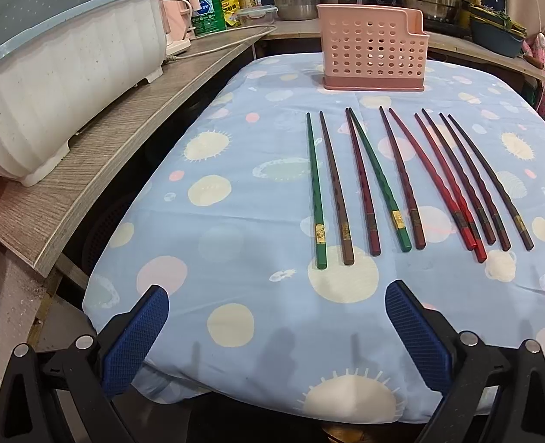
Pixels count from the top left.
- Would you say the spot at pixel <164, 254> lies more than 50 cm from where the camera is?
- Nope.
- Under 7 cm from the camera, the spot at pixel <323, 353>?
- Nope.
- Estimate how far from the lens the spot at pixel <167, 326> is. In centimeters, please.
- About 18.4 cm.
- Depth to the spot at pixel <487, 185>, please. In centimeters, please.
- About 22.2 cm.
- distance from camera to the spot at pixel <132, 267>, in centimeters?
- About 22.5 cm.
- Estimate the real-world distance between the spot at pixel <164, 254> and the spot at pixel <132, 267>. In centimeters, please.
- About 3.6 cm.
